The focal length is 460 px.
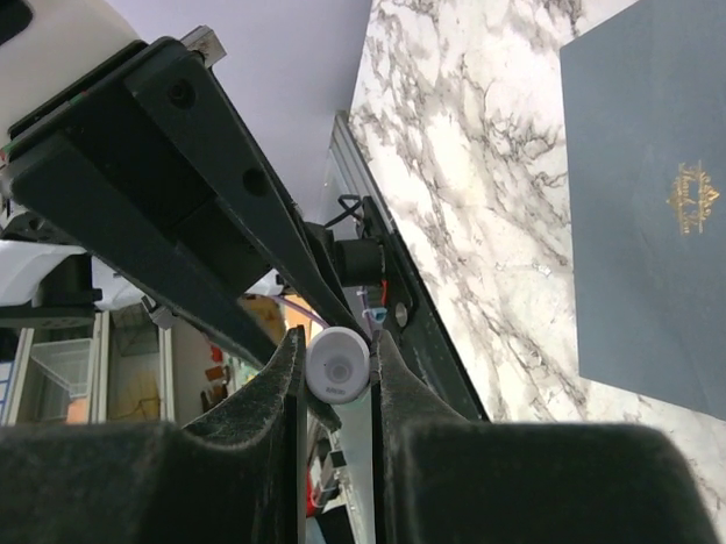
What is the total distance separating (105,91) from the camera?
127 millimetres

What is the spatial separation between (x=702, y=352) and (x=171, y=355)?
9.254ft

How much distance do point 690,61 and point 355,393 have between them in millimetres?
237

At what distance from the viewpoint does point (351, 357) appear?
0.402ft

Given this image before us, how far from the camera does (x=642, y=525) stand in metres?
0.028

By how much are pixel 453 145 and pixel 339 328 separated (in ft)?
1.155

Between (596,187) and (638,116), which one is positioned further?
(596,187)

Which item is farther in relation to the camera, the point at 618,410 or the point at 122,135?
the point at 618,410

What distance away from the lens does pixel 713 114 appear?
21.4 cm

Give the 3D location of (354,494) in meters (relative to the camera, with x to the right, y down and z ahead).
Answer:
(-0.017, 0.421, 0.854)

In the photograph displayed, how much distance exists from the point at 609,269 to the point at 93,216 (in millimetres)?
272

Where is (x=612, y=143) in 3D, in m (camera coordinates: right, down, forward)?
(0.148, -0.076, 0.268)

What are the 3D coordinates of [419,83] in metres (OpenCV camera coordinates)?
(0.061, -0.204, 0.491)

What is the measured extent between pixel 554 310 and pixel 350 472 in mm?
657

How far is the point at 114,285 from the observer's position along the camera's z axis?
1.522 feet

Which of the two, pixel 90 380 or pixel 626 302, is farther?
pixel 90 380

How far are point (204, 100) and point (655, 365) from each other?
26.4cm

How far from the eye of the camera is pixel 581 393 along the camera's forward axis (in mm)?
310

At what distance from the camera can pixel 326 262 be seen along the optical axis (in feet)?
0.644

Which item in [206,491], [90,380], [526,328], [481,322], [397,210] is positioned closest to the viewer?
[206,491]

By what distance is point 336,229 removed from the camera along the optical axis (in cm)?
78.5

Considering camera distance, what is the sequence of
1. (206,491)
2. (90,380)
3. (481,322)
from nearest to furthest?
(206,491), (481,322), (90,380)

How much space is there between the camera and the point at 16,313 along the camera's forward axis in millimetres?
423
